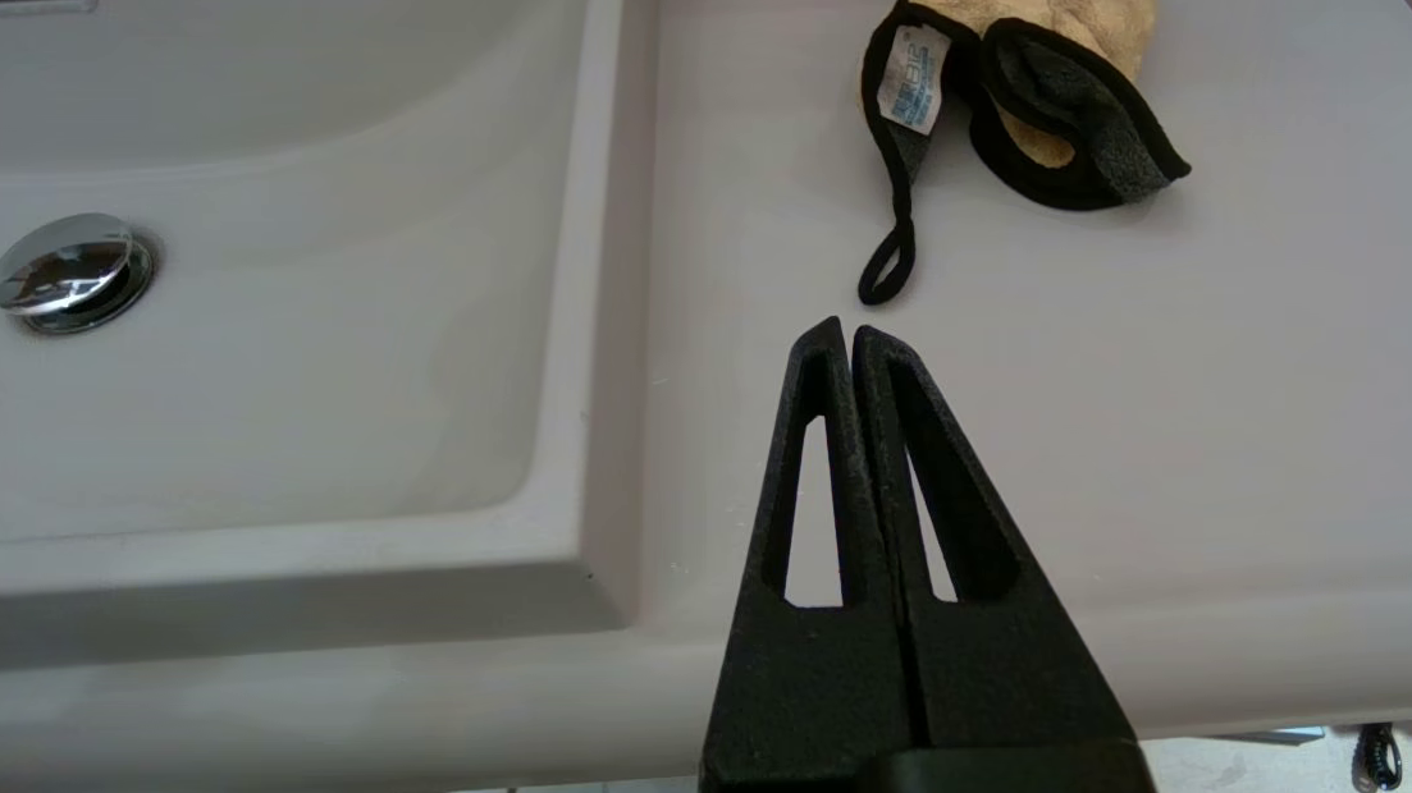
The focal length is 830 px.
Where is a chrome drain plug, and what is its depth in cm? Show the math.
Location: (73, 271)
Endpoints: (24, 323), (124, 223)
Span in the image = sqrt((124 - 24)^2 + (323 - 223)^2) = 141 px
Physical span ≈ 6.5 cm
Distance = focal length * physical span / span in the image = 830 * 6.5 / 141 = 38.3 cm
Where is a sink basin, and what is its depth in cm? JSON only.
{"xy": [312, 463], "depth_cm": 32.3}
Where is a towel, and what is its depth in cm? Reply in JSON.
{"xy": [1018, 28], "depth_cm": 29.6}
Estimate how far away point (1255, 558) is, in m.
0.265
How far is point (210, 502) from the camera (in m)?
0.321
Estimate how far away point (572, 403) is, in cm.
24.2
